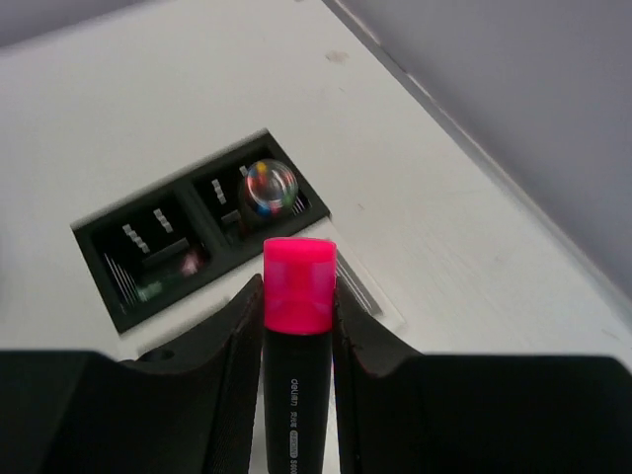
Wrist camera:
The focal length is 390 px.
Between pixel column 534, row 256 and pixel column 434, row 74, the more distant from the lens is pixel column 434, row 74.
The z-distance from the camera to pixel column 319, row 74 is 58 cm.
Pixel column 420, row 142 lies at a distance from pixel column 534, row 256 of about 20 cm.
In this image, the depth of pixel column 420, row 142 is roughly 52 cm.
